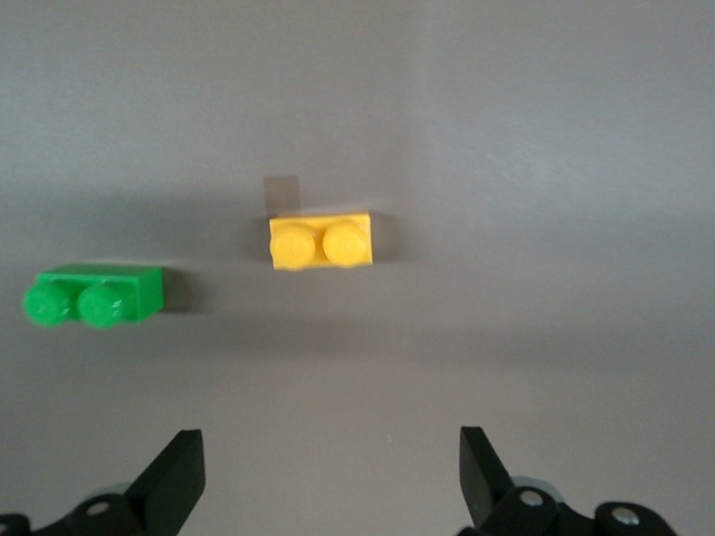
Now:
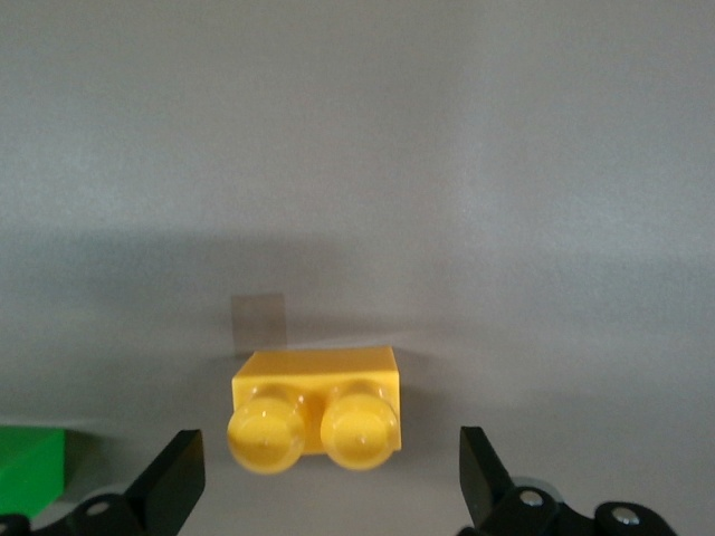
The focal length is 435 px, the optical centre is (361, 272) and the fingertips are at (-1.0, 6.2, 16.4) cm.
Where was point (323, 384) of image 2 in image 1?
[324, 223]
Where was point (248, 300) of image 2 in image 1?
[274, 181]
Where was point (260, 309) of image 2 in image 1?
[282, 187]
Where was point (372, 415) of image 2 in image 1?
[354, 235]
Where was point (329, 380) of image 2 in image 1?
[327, 221]
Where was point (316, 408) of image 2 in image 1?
[320, 237]
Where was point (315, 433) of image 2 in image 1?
[320, 249]
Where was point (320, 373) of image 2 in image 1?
[322, 218]
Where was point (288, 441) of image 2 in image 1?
[305, 246]
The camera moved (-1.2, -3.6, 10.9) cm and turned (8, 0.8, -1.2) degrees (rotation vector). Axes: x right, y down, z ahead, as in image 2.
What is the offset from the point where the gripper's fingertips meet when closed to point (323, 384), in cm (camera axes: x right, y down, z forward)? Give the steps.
Match in image 1: (324, 223)
Lens distortion: small
Corrected for the turn = (324, 223) rotated by (-8, -0.8, 1.2) degrees = (319, 283)
Shift in y = 283 - 384 = -101 px
Pixels from centre = 283 - 272 = 11 px
Depth = (focal length · move down - pixels from centre · move ahead) / shift = (435 · (-3.6) - 11 · 10.9) / (-101) = (-1566 - 119.9) / (-101) = -1685.9 / (-101) = 16.7 cm
Right of the camera = (x - centre x) · depth / focal length = (323 - 361) · 16.7 / 435 = -1.5 cm
Down from the camera = (y - centre y) · depth / focal length = (384 - 272) · 16.7 / 435 = 4.3 cm
Offset = (right, down, depth) - fingertips = (-1.5, 4.3, 16.7) - (-1.0, 6.2, 16.4) = (-0.5, -1.9, 0.3) cm
Would the fingertips close on that exact spot? no
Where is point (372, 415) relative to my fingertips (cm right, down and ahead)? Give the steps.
Match in image 1: (354, 235)
Lens distortion: small
Corrected for the turn = (354, 235) rotated by (-8, -0.8, 1.2) degrees = (348, 296)
Shift in y = 296 - 415 = -119 px
Pixels from centre = 296 - 272 = 24 px
Depth = (focal length · move down - pixels from centre · move ahead) / shift = (435 · (-3.6) - 24 · 10.9) / (-119) = (-1566 - 261.6) / (-119) = -1827.6 / (-119) = 15.4 cm
Right of the camera = (x - centre x) · depth / focal length = (372 - 361) · 15.4 / 435 = 0.4 cm
Down from the camera = (y - centre y) · depth / focal length = (415 - 272) · 15.4 / 435 = 5.1 cm
Offset = (right, down, depth) - fingertips = (0.4, 5.1, 15.4) - (-1.0, 6.2, 16.4) = (1.4, -1.1, -1.0) cm
Would the fingertips close on that exact spot? maybe
